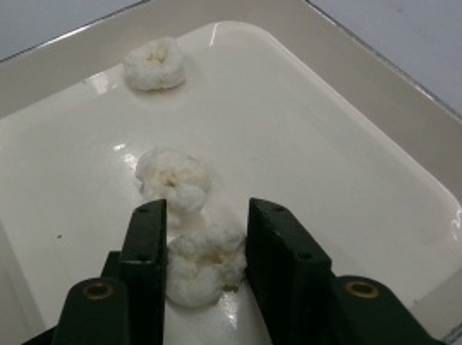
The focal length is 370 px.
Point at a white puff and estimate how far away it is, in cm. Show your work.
Position in the image: (153, 62)
Edge pixels: (125, 67), (183, 61)
Size in the image = sqrt((183 - 125)^2 + (67 - 61)^2) = 58 px
Physical size: about 2.3 cm
Distance = focal length * physical size / size in the image = 370 * 2.3 / 58 = 14.7 cm
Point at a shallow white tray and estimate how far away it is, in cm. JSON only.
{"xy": [316, 133], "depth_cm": 13.4}
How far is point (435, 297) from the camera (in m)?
0.10
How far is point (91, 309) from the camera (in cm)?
6.1
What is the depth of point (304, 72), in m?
0.15
